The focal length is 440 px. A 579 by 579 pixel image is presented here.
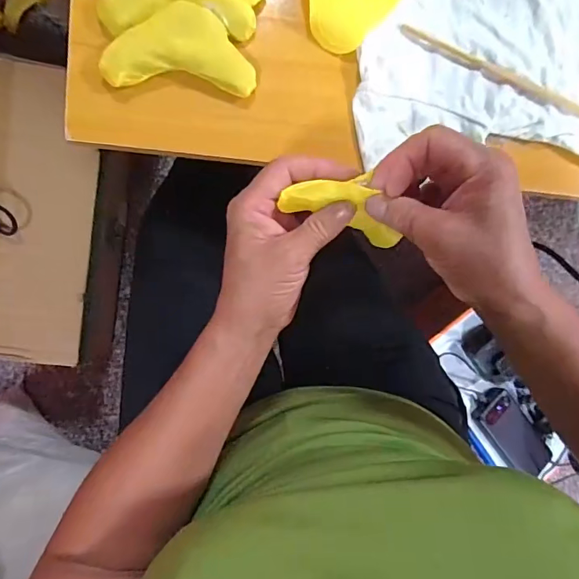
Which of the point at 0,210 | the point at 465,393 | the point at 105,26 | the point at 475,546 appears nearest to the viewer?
the point at 475,546

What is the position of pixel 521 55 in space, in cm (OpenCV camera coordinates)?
(19.9, -20.0, 37.7)

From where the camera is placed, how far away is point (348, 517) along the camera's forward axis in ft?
0.727

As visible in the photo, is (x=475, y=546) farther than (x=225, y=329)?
No

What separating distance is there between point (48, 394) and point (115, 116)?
0.636m

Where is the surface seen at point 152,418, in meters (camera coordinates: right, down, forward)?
(-0.092, 0.086, 0.297)

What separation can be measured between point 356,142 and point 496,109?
125 mm

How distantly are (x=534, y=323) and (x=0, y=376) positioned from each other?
868 millimetres

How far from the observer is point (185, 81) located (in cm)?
34.1

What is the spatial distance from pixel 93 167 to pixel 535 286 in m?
0.599

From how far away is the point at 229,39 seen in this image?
13.52 inches

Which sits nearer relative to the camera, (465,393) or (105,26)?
(105,26)

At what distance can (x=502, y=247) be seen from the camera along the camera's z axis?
23.4 centimetres

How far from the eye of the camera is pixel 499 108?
1.223ft

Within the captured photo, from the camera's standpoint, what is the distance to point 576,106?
38.4 centimetres

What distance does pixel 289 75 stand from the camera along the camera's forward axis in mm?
360

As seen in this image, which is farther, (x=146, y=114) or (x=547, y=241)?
(x=547, y=241)

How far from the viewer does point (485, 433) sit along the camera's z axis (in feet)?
2.261

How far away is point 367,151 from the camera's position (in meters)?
0.362

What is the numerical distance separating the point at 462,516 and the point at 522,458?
1.752 ft

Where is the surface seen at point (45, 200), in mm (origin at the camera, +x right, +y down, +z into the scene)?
(-343, -125, 636)

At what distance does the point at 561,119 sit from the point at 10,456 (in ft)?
2.494

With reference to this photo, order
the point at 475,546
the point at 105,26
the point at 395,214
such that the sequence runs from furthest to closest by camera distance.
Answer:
the point at 105,26, the point at 395,214, the point at 475,546
